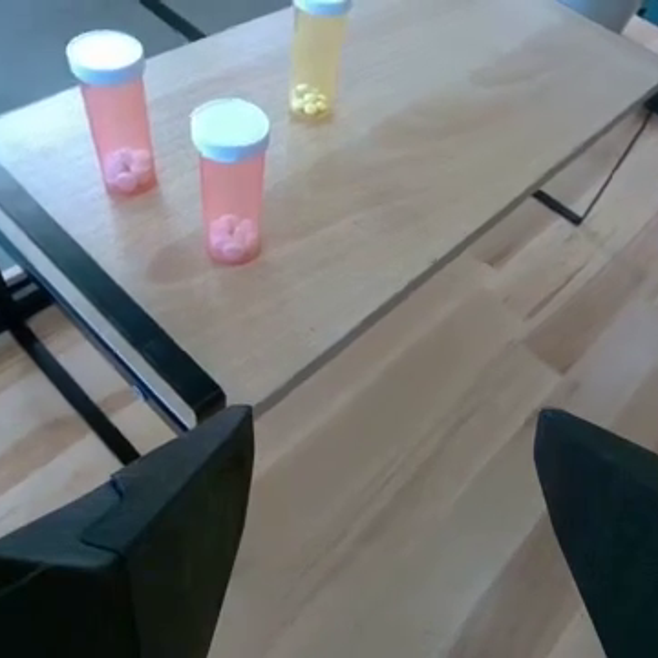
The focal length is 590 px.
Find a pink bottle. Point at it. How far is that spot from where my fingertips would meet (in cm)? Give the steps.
Where the fingertips would meet: pixel (407, 437), depth ≈ 11.0 cm
Pink bottle: pixel (106, 64), depth ≈ 20.9 cm
Forward = object depth - fingertip depth = 20.9 - 11.0 = 9.9 cm
Right of the fingertips ≈ -9.8 cm
Down from the fingertips ≈ -11.5 cm
Straight-line distance = √(forward² + right² + down²) = √(9.9² + (-9.8)² + (-11.5)²) = 18.1 cm
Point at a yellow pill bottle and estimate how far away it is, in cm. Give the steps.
Location: (309, 30)
Opposite edges: (292, 58), (338, 60)
Size in the image = √((338 - 292)² + (60 - 58)²) = 46 px
Physical size ≈ 2.2 cm
Depth = focal length · physical size / size in the image = 590 · 2.2 / 46 = 28.2 cm
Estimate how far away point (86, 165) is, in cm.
26.3
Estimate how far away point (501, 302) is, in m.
0.452
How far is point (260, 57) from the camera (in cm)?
33.1
